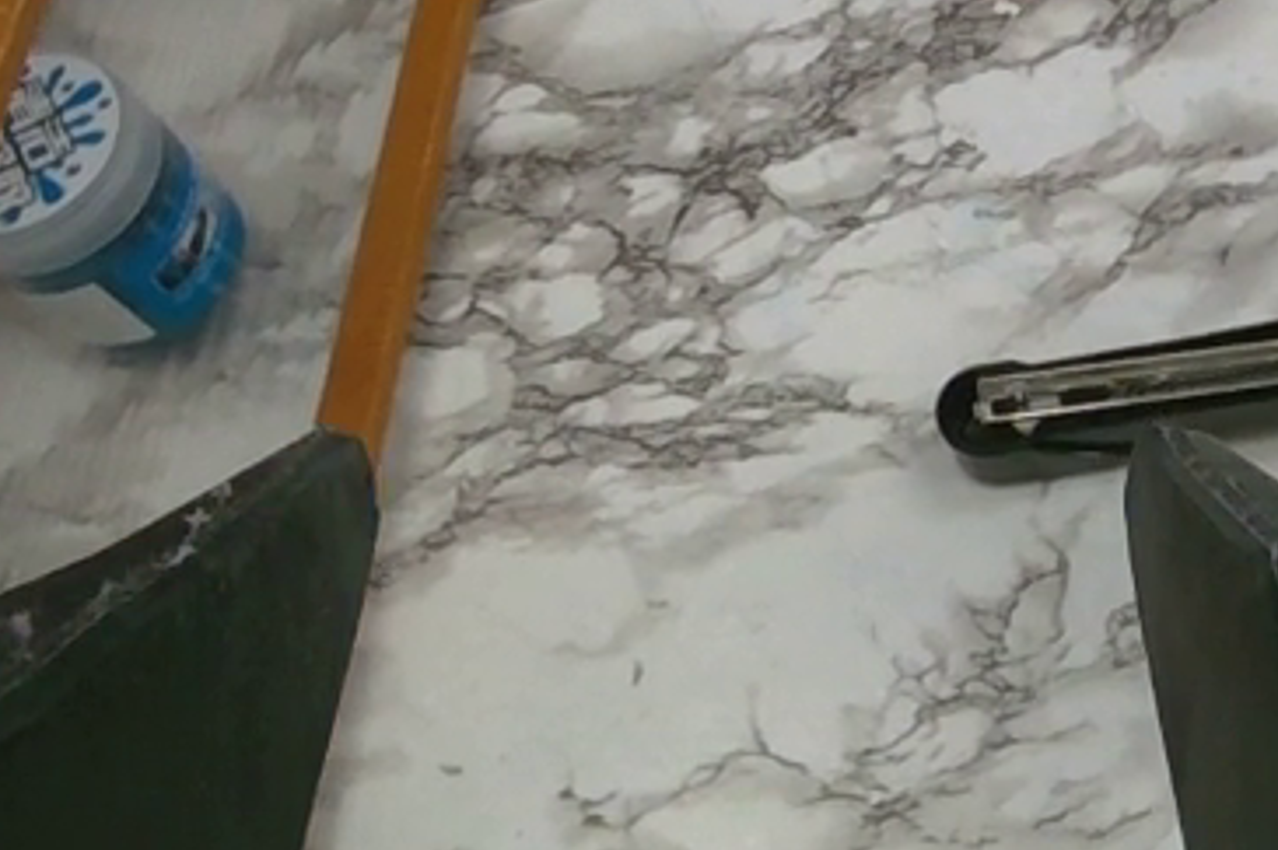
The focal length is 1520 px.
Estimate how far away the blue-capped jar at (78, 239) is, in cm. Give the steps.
Real span ≈ 6.0 cm
Edge pixels: (30, 302), (165, 128)
Span in pixels = √((165 - 30)² + (302 - 128)²) = 220 px
Depth = focal length · real span / span in pixels = 1520 · 6.0 / 220 = 41.5 cm
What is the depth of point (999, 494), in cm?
42.4
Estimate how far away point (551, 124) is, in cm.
50.1
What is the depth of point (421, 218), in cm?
46.4
